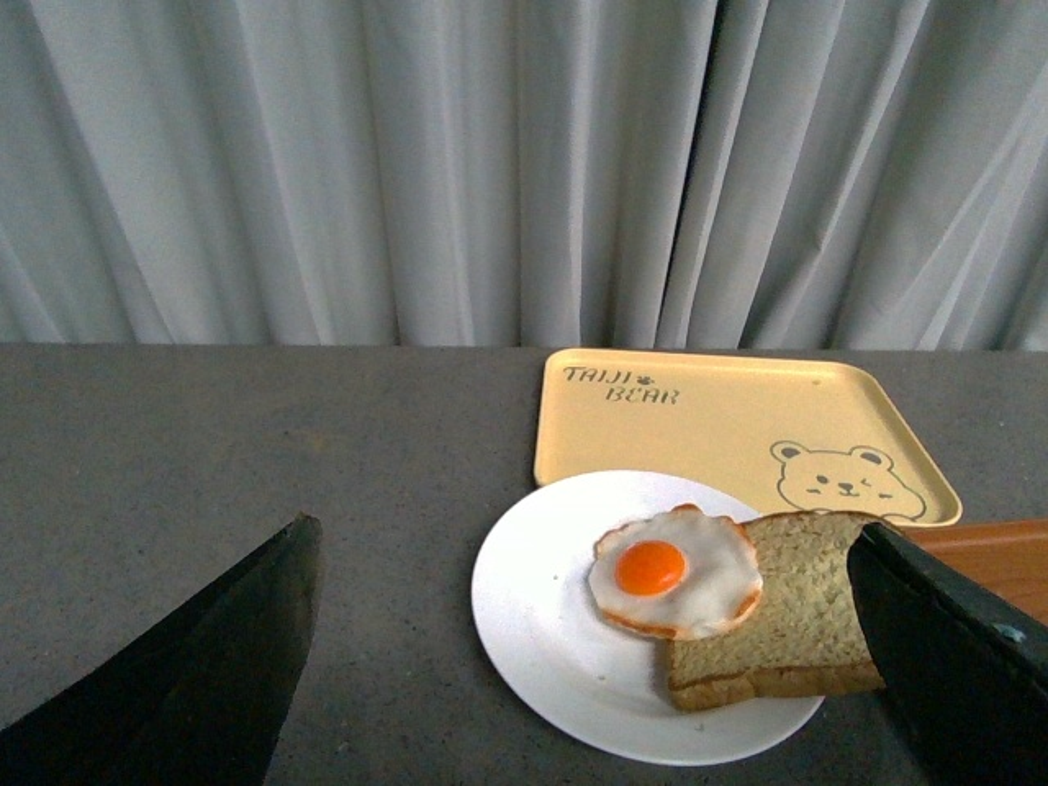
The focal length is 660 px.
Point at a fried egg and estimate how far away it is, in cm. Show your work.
Position in the image: (675, 573)
Endpoints: (597, 604), (755, 551)
Span in pixels = √((755 - 597)² + (604 - 551)²) = 167 px
Physical span ≈ 9.5 cm
Depth = focal length × physical span / span in pixels = 660 × 9.5 / 167 = 37.5 cm
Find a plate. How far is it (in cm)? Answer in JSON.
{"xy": [587, 675], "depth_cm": 35.1}
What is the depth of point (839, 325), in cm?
70.0
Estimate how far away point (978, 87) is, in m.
0.530
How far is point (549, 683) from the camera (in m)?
0.336
